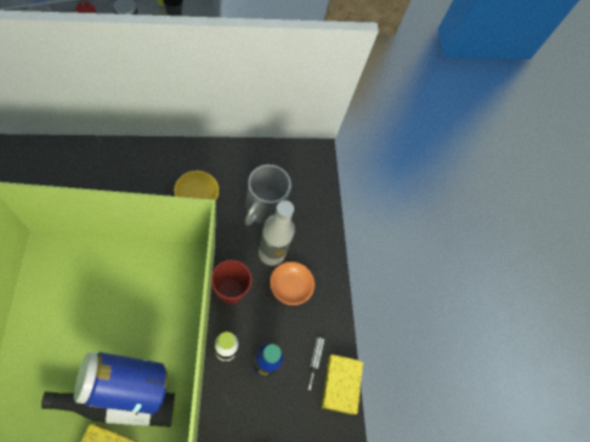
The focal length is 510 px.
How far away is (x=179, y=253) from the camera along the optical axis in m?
1.089

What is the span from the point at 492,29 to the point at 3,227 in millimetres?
2154

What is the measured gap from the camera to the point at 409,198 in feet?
7.031

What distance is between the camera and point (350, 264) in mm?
1991

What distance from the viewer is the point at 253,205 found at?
3.455 ft

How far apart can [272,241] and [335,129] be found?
40.6 cm

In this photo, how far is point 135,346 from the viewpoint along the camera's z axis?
1000mm

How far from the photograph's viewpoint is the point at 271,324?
1.061 m

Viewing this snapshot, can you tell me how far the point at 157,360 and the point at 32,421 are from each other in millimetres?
248

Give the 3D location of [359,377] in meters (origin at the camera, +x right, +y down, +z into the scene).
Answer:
(0.125, 0.303, 1.010)

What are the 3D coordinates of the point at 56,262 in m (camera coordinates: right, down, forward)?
(-0.498, 0.088, 1.041)

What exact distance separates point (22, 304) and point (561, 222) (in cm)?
203.6

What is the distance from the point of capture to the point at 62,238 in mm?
1063

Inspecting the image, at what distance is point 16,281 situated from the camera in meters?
1.011

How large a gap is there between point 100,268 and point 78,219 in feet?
0.392

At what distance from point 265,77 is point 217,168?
244mm

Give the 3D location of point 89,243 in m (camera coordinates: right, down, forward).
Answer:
(-0.438, 0.048, 1.068)

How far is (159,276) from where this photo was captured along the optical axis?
1.063m
